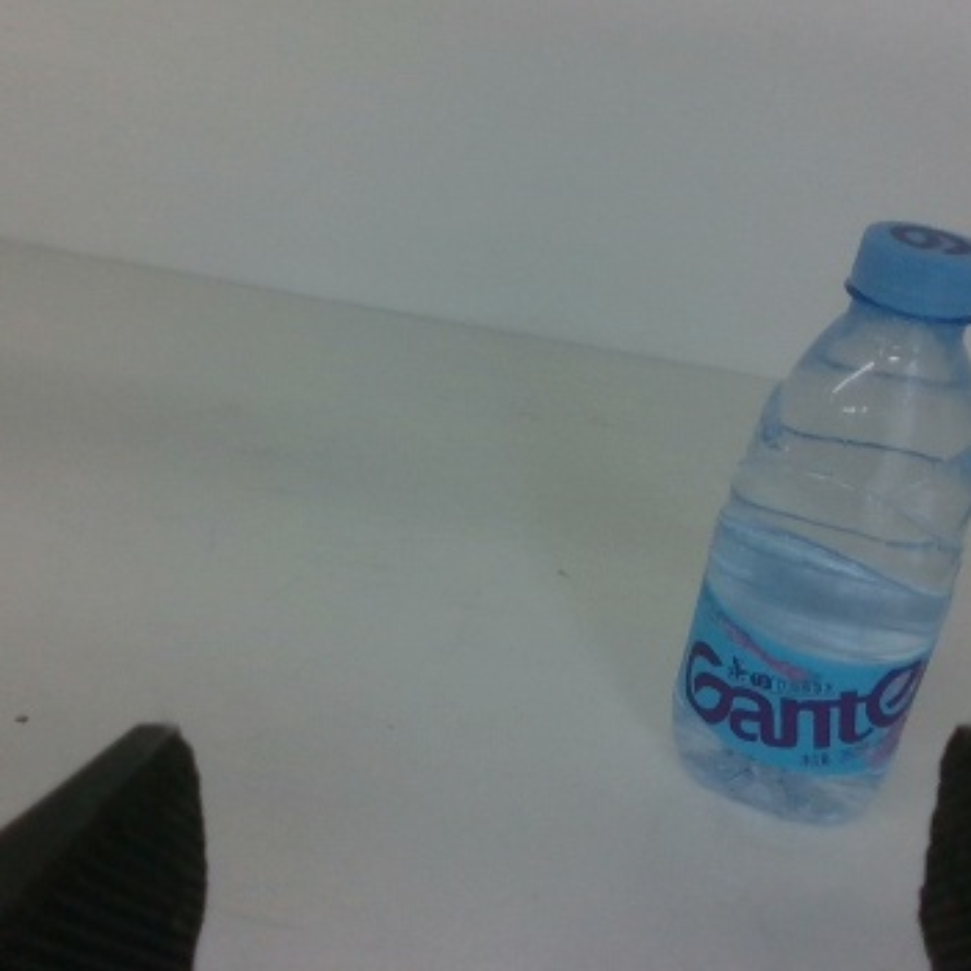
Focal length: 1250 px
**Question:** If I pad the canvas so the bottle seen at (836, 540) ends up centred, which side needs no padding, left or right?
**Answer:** left

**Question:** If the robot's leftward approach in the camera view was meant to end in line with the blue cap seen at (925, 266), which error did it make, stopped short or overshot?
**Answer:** overshot

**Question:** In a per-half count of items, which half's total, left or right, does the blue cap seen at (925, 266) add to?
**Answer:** right

